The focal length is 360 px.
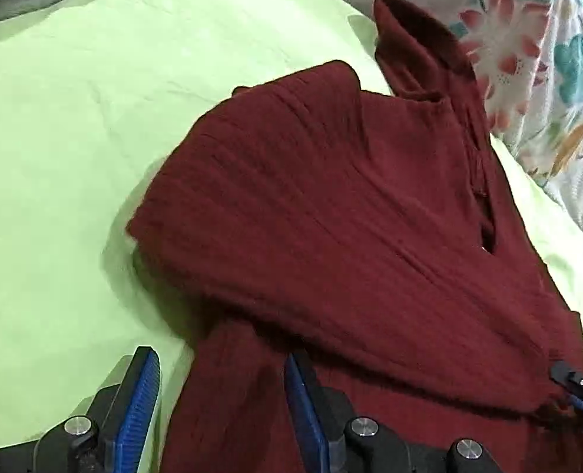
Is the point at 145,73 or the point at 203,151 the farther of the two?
the point at 145,73

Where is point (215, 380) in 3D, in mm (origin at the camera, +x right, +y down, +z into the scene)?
(-26, 50, 118)

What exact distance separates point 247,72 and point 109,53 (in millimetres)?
100

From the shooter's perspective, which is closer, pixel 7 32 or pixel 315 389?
pixel 315 389

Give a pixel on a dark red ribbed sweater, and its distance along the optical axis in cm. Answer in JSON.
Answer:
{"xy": [347, 233], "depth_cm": 17.6}

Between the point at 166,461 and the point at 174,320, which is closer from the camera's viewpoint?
the point at 166,461

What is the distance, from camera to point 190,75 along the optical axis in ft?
0.722

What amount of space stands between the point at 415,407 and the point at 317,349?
67mm

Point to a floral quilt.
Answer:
(582, 63)

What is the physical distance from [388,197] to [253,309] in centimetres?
11.8

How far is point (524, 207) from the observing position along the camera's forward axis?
43.9 centimetres

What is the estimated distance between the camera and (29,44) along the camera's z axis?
16.7 cm

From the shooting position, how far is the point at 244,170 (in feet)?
0.481

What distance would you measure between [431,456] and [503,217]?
33.4cm

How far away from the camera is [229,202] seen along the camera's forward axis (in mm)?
140

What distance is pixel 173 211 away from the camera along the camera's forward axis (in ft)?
0.425

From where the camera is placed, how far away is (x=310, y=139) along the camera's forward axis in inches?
7.04

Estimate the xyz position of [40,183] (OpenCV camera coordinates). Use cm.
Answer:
(-10.7, -2.6, 13.1)

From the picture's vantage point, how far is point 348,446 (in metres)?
0.073
